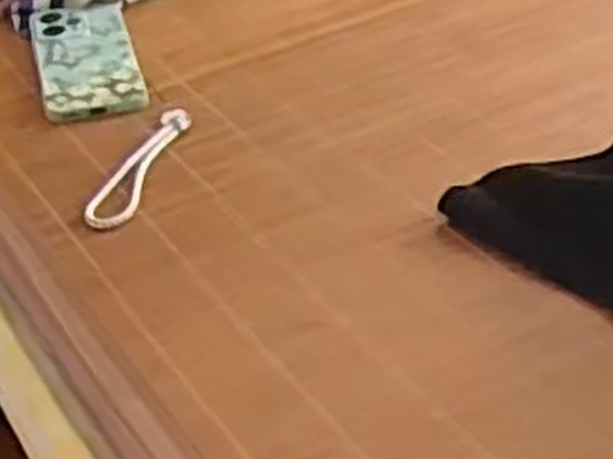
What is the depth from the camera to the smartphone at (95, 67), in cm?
87.0
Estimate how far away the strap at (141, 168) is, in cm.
74.7
